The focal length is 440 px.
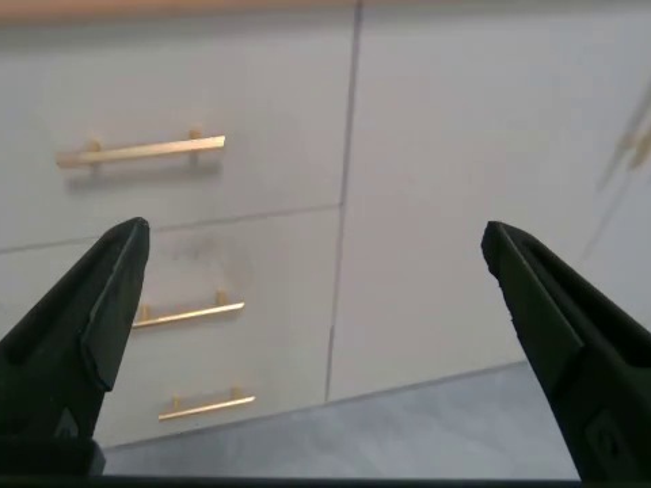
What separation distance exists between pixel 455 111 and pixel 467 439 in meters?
0.699

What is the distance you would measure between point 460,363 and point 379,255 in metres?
0.373

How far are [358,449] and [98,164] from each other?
730mm

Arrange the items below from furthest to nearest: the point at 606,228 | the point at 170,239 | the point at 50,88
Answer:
the point at 606,228 > the point at 170,239 > the point at 50,88

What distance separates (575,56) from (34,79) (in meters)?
0.514

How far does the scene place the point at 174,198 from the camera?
0.438m

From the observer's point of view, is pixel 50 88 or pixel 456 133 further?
pixel 456 133

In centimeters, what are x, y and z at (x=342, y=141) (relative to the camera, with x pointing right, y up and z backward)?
(1.6, 10.5, -45.8)

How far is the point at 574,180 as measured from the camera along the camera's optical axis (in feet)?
1.990

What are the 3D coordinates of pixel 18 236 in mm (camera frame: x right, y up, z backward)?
(-303, 7, -409)

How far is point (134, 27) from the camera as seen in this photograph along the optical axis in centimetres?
33.4

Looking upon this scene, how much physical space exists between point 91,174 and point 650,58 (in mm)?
601

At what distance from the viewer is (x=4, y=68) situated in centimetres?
32.0

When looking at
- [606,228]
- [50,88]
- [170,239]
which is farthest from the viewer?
[606,228]

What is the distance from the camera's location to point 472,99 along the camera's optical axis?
0.474 meters

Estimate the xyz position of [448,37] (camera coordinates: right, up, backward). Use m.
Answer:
(0.112, 0.190, -0.417)

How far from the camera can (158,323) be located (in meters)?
0.521

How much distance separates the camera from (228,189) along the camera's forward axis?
451 mm

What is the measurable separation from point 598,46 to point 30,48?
0.533 m

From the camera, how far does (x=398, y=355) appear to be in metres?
0.739

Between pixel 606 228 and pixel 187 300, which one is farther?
pixel 606 228

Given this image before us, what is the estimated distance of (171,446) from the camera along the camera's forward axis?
80.5 cm
